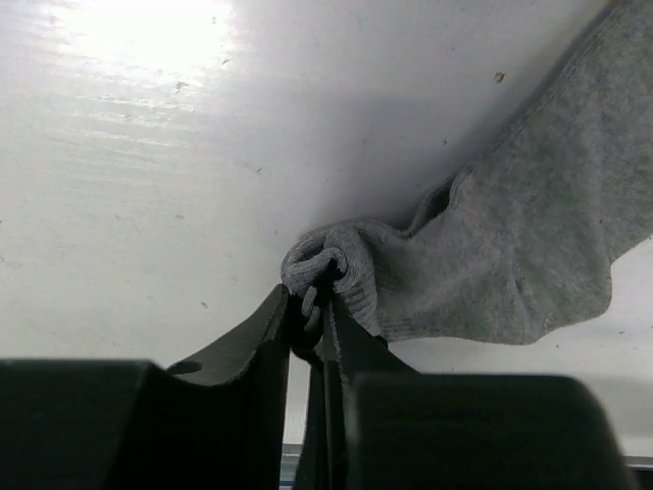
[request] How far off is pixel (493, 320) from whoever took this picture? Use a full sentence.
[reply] Pixel (493, 320) sits 167 mm from the camera.
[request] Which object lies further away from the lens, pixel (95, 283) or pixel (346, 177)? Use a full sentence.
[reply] In this photo, of pixel (95, 283) and pixel (346, 177), the more distant one is pixel (95, 283).
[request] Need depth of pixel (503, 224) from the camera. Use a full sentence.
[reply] Pixel (503, 224) is at a depth of 138 mm.
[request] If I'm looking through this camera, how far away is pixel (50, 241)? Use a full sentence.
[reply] The camera sees pixel (50, 241) at a depth of 150 mm.
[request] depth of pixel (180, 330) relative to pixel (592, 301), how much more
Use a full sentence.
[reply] Seen from the camera, pixel (180, 330) lies further off than pixel (592, 301) by about 33 mm.
